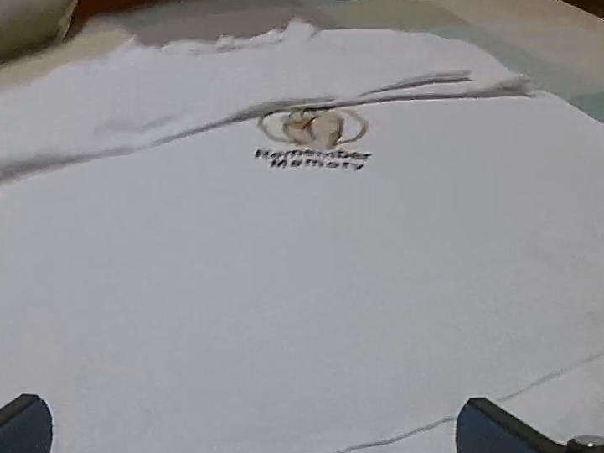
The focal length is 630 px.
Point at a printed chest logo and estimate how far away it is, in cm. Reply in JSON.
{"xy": [315, 137], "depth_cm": 42.7}
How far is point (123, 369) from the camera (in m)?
0.25
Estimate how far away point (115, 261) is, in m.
0.31
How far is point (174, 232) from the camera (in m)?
0.33
